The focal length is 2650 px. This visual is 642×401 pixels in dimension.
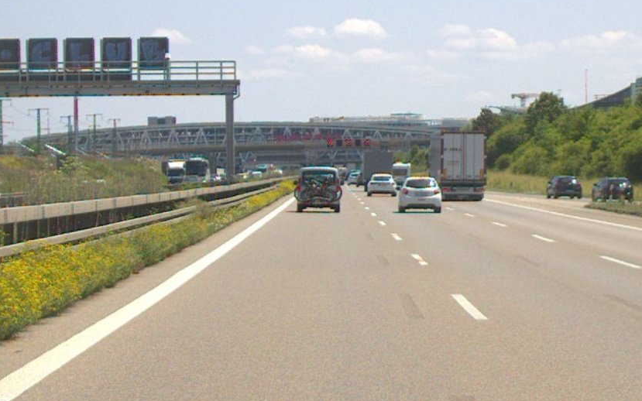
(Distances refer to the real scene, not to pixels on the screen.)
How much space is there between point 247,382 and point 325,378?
33.5 inches

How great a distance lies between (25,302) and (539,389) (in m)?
6.44

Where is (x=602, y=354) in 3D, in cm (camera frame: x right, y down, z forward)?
(240, 130, 2260)

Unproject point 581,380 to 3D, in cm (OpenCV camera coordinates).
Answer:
(194, 133, 1970)

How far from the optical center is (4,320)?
72.6 feet

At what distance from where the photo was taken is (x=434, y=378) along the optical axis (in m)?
19.8

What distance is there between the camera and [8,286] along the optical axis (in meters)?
24.1

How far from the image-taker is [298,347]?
76.1ft

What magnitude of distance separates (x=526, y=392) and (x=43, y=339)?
658cm

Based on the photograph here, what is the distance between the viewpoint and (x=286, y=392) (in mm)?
18471

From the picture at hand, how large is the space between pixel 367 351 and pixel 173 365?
2.45m

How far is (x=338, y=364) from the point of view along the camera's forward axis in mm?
21140

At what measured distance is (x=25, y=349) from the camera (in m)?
22.7

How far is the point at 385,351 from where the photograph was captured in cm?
2281

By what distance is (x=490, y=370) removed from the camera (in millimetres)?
20675

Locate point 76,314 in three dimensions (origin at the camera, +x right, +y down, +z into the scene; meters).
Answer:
(-2.59, 1.20, 28.15)
